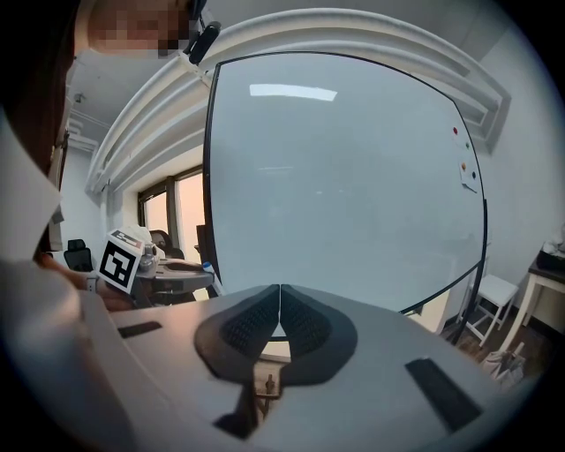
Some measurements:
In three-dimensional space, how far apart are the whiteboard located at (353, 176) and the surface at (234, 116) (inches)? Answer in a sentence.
The vector from the whiteboard located at (353, 176) to the surface at (234, 116) has a length of 12.9 inches.
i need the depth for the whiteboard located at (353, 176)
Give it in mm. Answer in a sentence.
Seen from the camera, the whiteboard located at (353, 176) lies at a depth of 273 millimetres.
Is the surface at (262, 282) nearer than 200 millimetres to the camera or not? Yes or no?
No
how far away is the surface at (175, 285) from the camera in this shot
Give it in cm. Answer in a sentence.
The z-distance from the camera to the surface at (175, 285) is 16.9 centimetres.
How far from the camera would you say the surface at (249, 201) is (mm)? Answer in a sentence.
The range from the camera to the surface at (249, 201) is 280 millimetres.
